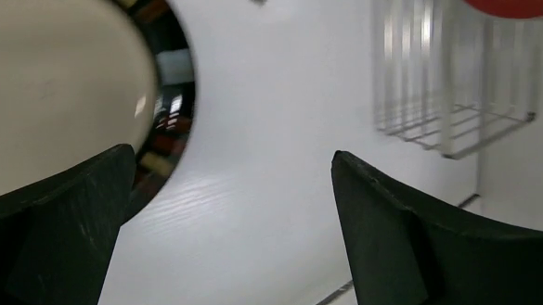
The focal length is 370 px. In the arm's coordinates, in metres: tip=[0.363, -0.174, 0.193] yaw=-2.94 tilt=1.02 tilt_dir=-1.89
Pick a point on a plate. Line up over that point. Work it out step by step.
Plate: pixel (71, 64)
Where the gripper would land: (106, 127)
Error right in the image ≈ -0.024 m
Error up in the image ≈ 0.047 m
Image right, in the arm's axes = (cos(yaw), sin(yaw)) = (cos(-2.94), sin(-2.94)) = (-0.980, -0.200)
Image up, in the arm's axes = (-sin(yaw), cos(yaw)) = (0.200, -0.980)
Move = error right × image right + error up × image up = -0.024 × (-0.980, -0.200) + 0.047 × (0.200, -0.980) = (0.033, -0.041) m
Goal = tip + move = (0.363, -0.174) + (0.033, -0.041) = (0.396, -0.215) m
Distance to move = √(0.033² + (-0.041)²) = 0.053 m
Lined up already (within 0.02 m)? 0.053 ≥ 0.02, so no
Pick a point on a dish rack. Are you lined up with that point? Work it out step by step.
Dish rack: pixel (448, 95)
Where the gripper would land: (106, 127)
Error right in the image ≈ 0.344 m
Error up in the image ≈ 0.028 m
Image right, in the arm's axes = (cos(yaw), sin(yaw)) = (cos(-2.94), sin(-2.94)) = (-0.980, -0.200)
Image up, in the arm's axes = (-sin(yaw), cos(yaw)) = (0.200, -0.980)
Move = error right × image right + error up × image up = 0.344 × (-0.980, -0.200) + 0.028 × (0.200, -0.980) = (-0.332, -0.096) m
Goal = tip + move = (0.363, -0.174) + (-0.332, -0.096) = (0.031, -0.270) m
Distance to move = √((-0.332)² + (-0.096)²) = 0.346 m
Lined up (within 0.02 m)? 0.346 ≥ 0.02, so no
